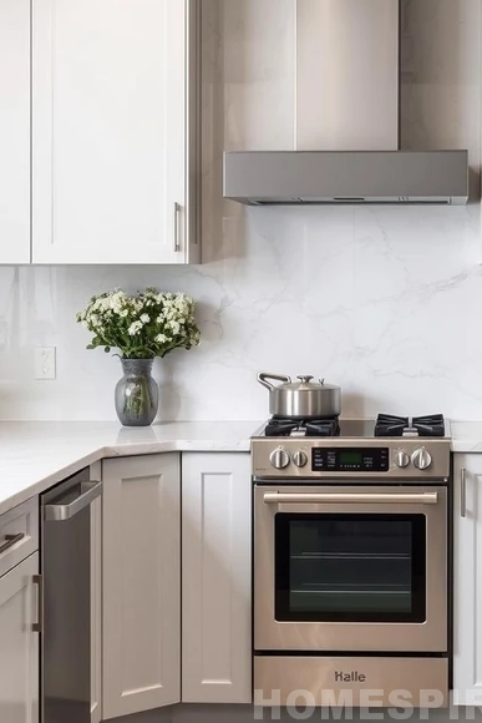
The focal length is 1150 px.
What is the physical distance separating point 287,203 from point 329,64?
525 mm

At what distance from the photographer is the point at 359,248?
394 centimetres

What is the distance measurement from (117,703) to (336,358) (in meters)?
1.35

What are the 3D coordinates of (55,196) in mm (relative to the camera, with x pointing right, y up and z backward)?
(-585, 520, -3627)

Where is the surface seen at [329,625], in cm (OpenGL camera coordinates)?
(27, -79, -347)

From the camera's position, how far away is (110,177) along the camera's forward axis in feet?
11.9

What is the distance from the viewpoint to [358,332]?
395cm

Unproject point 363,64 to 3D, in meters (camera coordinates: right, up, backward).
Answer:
(0.38, 0.94, -3.60)

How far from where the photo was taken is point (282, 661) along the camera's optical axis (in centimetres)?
349

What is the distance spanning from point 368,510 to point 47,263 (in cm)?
126

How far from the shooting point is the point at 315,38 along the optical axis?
3603 mm

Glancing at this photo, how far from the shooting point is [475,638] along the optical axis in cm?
346

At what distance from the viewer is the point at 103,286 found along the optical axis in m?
4.01

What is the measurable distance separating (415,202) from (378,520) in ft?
3.56

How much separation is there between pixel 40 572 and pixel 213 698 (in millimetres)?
992

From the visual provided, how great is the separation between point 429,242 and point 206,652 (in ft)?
5.06

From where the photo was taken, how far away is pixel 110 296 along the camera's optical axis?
3776 millimetres

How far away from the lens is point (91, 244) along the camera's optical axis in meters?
3.64
